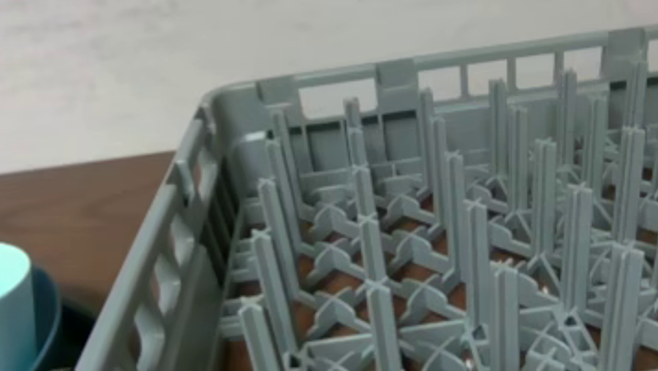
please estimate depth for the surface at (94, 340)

Approximately 9.2 inches.

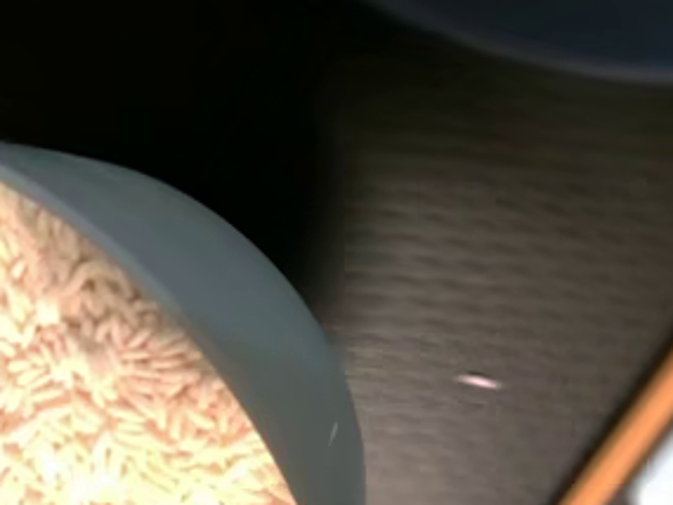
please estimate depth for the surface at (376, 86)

Approximately 6.1 inches.

